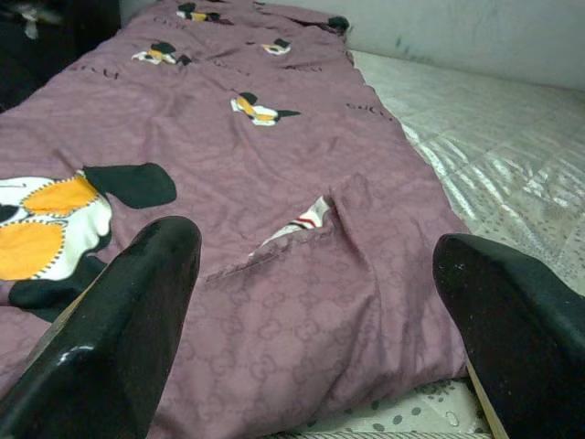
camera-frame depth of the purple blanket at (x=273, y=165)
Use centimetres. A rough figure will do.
50 centimetres

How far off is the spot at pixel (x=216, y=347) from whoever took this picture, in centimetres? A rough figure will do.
22 centimetres

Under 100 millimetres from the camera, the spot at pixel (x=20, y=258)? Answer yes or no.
no

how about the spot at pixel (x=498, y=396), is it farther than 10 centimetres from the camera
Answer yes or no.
no

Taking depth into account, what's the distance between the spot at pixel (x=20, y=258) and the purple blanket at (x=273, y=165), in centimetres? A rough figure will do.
30 centimetres

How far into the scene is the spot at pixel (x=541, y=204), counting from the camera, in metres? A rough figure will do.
0.60 metres

